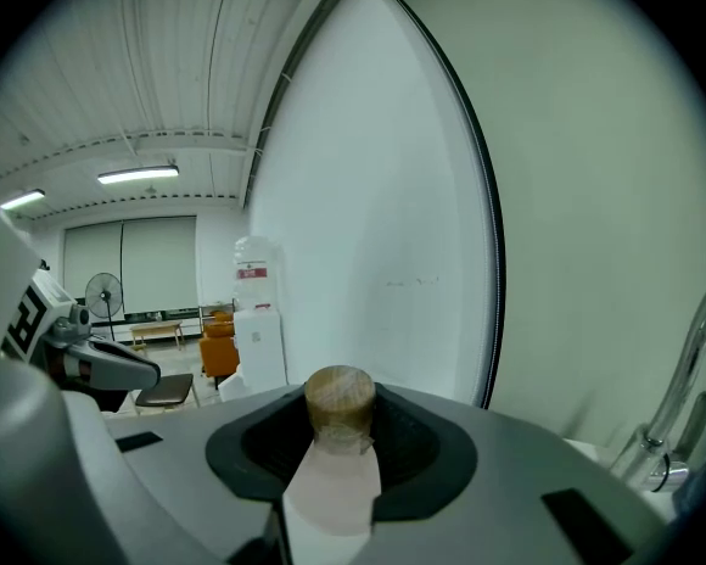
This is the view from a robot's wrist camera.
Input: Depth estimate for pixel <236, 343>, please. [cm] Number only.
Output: 98.0
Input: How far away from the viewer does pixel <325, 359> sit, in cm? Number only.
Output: 60.8
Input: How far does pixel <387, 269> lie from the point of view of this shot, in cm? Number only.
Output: 36.7
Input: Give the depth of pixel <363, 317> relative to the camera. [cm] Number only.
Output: 43.2
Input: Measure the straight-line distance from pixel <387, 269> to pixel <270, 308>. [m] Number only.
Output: 0.985
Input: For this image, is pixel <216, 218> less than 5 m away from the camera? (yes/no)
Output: Yes.
